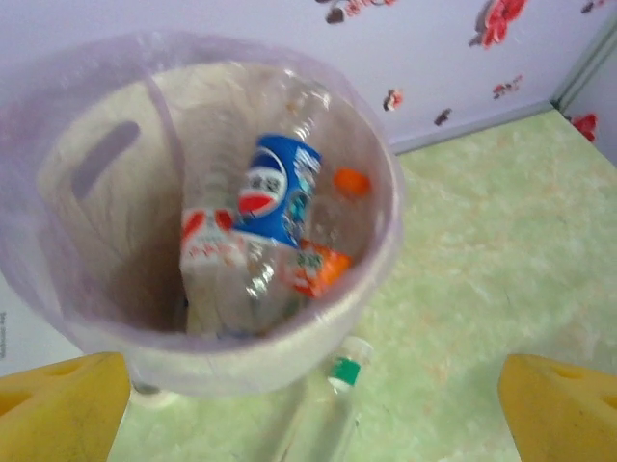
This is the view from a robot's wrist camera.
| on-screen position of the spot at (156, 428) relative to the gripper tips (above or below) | below |
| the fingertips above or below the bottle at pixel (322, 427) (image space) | above |
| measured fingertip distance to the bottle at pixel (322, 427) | 0.42m |
